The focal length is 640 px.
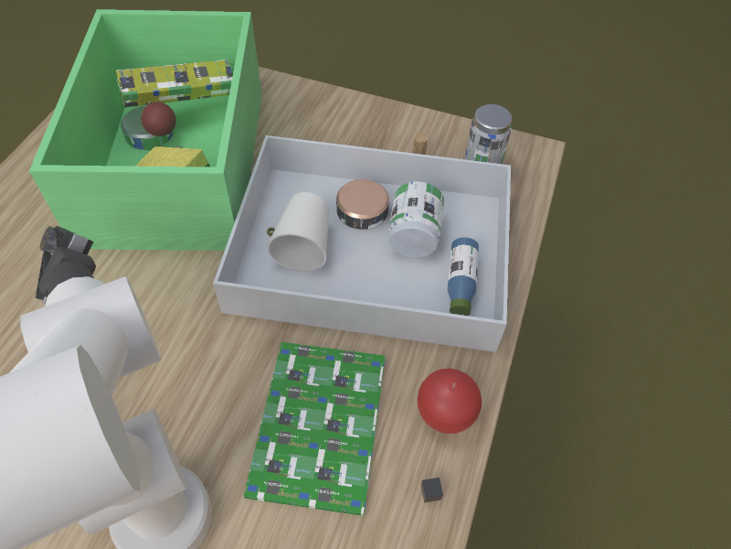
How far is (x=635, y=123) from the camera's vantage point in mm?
2382

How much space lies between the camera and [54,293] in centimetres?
61.6

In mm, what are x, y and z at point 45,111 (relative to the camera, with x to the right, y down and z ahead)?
(-1170, -596, 2352)

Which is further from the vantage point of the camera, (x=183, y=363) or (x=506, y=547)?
(x=506, y=547)

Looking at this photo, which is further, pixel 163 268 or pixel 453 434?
pixel 163 268

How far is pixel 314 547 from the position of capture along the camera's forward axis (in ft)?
2.477

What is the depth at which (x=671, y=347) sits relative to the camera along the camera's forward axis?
6.000 ft

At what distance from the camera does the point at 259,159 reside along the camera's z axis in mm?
1022

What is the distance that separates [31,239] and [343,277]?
49.6 centimetres

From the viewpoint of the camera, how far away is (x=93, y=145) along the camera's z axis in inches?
41.41

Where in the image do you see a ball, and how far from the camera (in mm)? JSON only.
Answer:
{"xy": [158, 119], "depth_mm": 1060}

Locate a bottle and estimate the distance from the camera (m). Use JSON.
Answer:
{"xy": [462, 274], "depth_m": 0.935}

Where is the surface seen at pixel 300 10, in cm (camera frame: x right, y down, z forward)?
(-28.0, -113.1, 276.2)

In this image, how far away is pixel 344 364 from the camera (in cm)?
88.5

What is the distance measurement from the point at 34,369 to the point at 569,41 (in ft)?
9.028

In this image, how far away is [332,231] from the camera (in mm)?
1032

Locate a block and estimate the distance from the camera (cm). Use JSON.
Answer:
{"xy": [431, 489], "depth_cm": 77.6}

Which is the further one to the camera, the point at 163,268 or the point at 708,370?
the point at 708,370

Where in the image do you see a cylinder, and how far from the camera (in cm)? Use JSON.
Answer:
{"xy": [419, 144], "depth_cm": 108.9}

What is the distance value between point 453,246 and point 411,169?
0.164 meters

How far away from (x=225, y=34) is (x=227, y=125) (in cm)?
27.9
